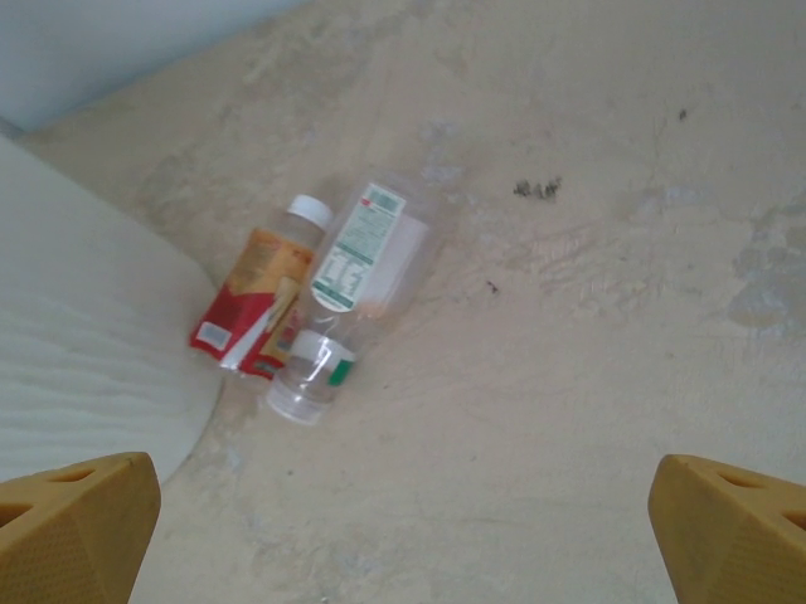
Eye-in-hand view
I want to know the distance between the gripper fingertips and the white-green label. A rough figure will do.
8 inches

Checking alignment with the bottle at (382, 244): does the arm go left or right?
Left

How far must I push the gripper forward so the fingertips line up with the bottle at (382, 244)? A rough figure will do.
8 inches

